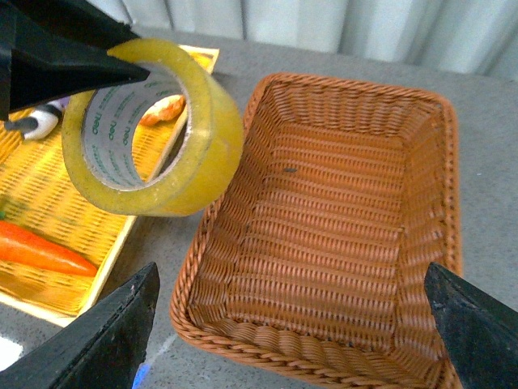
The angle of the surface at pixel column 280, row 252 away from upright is 87 deg.
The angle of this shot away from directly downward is 33 deg.
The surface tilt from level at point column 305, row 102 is 69 deg.
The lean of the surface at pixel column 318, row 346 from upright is 31 deg.
